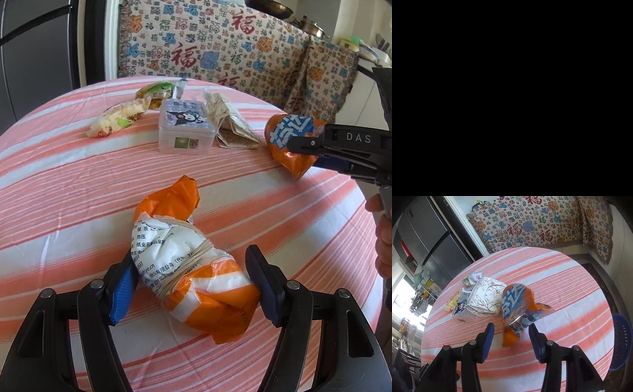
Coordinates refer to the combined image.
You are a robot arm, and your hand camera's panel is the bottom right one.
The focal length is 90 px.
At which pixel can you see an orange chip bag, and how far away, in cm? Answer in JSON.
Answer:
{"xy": [517, 304], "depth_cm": 11.3}

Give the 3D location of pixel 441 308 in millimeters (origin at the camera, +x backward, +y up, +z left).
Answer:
(-298, -35, 282)

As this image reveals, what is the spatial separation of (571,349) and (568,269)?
0.19m

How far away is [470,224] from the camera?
1.778 ft

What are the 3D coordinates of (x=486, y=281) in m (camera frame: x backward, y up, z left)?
(-0.199, 0.040, 0.055)

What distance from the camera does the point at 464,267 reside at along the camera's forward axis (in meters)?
0.89

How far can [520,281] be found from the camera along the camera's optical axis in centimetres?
22.0

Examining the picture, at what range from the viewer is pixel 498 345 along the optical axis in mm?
144

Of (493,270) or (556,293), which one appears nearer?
(556,293)

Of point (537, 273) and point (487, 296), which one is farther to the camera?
point (537, 273)

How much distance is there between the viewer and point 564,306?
0.461ft

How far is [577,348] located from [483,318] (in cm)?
17.8

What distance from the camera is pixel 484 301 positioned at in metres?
0.18

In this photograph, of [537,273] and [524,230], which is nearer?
[537,273]

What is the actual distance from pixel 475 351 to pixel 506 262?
0.30 m

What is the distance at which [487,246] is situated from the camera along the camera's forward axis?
29.38 inches

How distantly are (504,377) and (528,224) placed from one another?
86.8 centimetres

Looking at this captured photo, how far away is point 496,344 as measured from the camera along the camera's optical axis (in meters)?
0.15
